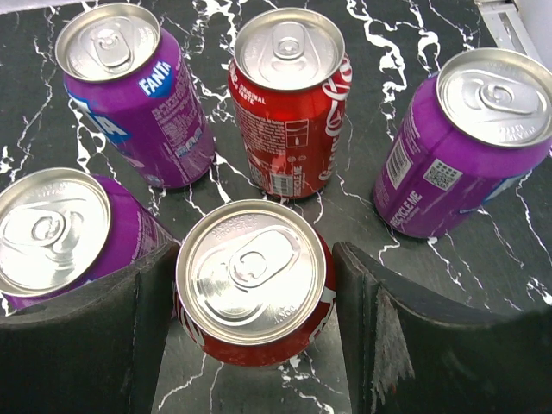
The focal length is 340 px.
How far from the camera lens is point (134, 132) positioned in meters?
0.190

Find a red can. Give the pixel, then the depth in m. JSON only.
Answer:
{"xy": [255, 280], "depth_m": 0.118}

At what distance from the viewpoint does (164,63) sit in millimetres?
175

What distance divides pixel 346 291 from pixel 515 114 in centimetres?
10.6

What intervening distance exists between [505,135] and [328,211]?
0.130 metres

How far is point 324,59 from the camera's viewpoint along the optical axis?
0.161m

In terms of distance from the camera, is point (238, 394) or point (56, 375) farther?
point (238, 394)

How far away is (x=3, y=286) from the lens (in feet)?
0.413

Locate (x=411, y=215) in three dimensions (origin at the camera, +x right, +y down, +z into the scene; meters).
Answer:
(0.083, 0.003, 0.207)

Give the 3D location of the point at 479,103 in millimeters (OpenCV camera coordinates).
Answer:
(89, -46, 147)

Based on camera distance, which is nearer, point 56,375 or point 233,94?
point 56,375

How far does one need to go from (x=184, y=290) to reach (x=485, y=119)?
142mm

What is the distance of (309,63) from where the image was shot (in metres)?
0.161

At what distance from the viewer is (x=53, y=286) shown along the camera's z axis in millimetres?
126

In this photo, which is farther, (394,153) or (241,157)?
(241,157)

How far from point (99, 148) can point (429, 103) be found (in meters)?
0.255

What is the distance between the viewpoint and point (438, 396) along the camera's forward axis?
0.068 metres

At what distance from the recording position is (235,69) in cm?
16.5
